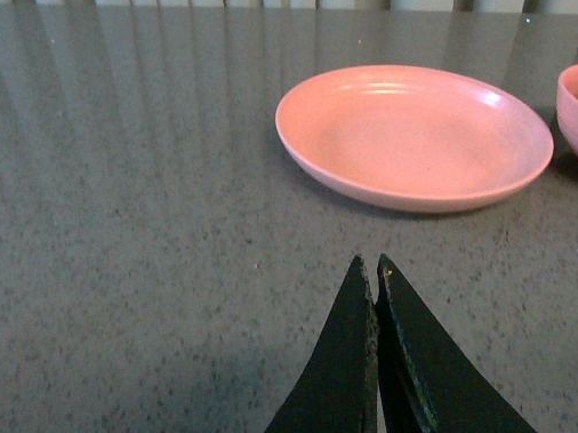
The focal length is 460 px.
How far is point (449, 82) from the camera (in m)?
0.395
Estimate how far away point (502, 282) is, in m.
0.235
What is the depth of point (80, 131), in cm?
36.4
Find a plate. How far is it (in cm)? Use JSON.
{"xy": [408, 138], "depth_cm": 35.0}
